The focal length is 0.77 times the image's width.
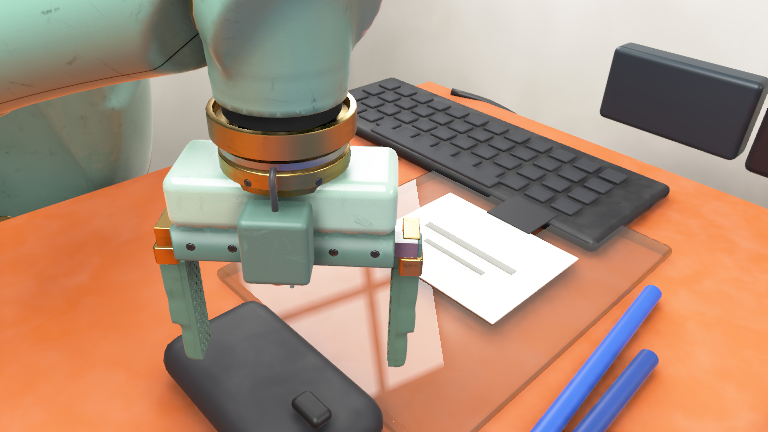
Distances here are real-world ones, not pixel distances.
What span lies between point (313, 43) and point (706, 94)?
802mm

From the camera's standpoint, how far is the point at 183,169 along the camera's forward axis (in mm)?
284

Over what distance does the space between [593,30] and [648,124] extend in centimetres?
43.4

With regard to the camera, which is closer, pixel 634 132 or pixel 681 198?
pixel 681 198

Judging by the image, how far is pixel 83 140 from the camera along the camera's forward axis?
2.413 feet

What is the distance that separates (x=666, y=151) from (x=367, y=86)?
2.223ft

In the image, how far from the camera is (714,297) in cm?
61.2

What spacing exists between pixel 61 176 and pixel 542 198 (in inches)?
23.90

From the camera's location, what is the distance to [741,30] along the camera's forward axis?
3.561ft

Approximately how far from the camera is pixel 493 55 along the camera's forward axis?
1.50m

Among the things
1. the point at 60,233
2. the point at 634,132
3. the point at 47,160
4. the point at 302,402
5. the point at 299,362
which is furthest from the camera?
the point at 634,132

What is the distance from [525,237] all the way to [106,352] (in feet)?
1.43

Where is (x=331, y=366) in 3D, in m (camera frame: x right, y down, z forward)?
(-0.041, 0.118, 0.465)

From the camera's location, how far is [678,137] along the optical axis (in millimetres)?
912

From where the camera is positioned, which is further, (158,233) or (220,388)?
(220,388)

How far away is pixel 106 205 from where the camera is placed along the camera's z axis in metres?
0.71

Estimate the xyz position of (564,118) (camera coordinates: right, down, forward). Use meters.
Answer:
(0.429, -0.232, 1.416)

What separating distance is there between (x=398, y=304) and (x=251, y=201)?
0.343 ft

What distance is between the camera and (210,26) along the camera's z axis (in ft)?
0.72

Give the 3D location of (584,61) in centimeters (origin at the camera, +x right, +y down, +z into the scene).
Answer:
(44.7, -34.4, 132.7)

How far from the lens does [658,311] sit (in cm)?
59.0

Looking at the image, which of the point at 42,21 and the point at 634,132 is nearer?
the point at 42,21

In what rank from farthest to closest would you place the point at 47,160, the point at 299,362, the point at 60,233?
the point at 47,160, the point at 60,233, the point at 299,362
